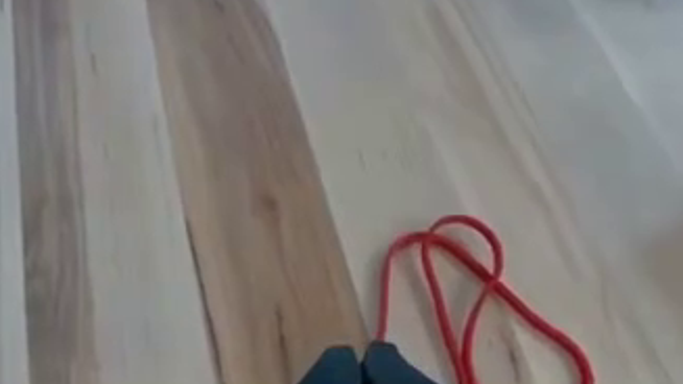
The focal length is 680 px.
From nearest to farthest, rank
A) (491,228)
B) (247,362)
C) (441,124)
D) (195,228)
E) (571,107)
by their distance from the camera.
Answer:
(247,362) < (195,228) < (491,228) < (441,124) < (571,107)

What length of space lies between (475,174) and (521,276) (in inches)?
1.54

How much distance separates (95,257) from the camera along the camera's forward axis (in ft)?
0.58

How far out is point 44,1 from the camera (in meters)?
0.23

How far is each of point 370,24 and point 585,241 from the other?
111 millimetres

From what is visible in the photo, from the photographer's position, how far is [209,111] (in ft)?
0.72

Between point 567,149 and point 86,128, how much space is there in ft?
0.53

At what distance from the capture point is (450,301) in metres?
0.20

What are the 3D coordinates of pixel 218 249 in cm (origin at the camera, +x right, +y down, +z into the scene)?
(-3.5, 1.6, 18.9)

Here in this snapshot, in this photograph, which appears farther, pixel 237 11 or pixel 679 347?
pixel 237 11

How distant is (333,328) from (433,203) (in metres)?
0.06

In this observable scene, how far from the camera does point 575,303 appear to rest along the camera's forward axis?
0.682 ft

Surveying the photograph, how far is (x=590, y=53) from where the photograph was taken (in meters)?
0.28

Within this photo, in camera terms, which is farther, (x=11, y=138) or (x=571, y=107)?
(x=571, y=107)

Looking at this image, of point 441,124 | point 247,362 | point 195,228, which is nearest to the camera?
point 247,362

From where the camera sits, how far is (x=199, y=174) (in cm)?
20.3

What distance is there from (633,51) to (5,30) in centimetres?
24.0

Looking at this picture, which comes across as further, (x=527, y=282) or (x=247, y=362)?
(x=527, y=282)

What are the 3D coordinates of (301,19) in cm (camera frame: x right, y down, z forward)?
(-1.5, -6.3, 25.5)

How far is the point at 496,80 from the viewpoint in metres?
0.26

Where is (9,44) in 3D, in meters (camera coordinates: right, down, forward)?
(-0.106, -0.047, 0.215)

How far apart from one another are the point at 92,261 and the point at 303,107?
0.289 feet

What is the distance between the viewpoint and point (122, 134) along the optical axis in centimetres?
20.5
